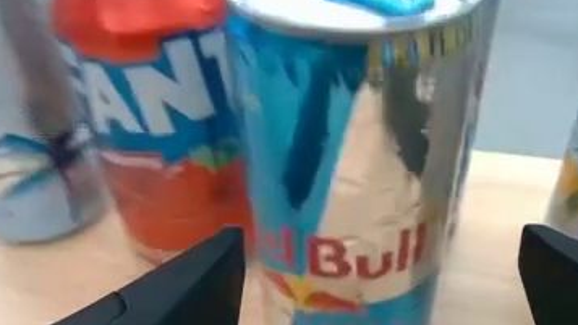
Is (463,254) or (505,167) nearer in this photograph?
(463,254)

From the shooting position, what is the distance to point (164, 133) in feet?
0.573

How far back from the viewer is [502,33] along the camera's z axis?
8.053 feet

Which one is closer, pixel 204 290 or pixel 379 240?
pixel 204 290

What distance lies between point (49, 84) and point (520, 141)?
1.783 metres

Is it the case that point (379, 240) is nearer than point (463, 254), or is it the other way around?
point (379, 240)

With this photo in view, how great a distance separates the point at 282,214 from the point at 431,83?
0.044 metres

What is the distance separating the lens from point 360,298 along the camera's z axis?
0.423ft

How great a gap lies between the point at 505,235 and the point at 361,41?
167 mm

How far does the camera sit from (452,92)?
0.336ft

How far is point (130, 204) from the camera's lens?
0.201 m

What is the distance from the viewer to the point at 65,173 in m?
0.230

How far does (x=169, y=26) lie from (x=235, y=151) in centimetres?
5.2

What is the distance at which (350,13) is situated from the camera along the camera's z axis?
0.095 meters

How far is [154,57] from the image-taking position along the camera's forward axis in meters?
0.159

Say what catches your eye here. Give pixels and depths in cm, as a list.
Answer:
- orange Fanta can (141,88): 16.4 cm

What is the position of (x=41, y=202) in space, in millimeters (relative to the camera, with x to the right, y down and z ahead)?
(-102, 17, 229)

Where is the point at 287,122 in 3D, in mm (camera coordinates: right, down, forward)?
(0, -8, 103)
